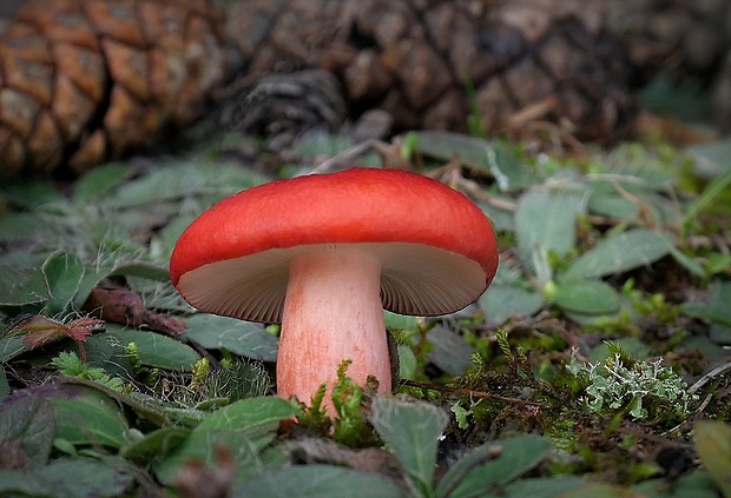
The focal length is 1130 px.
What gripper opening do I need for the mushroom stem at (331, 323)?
1.9 centimetres.
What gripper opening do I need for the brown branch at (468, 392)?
0.1 centimetres.
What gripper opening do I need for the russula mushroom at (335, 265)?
6.1 centimetres.
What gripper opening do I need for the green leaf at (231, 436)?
1.2 centimetres.
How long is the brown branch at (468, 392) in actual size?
2.7 centimetres.
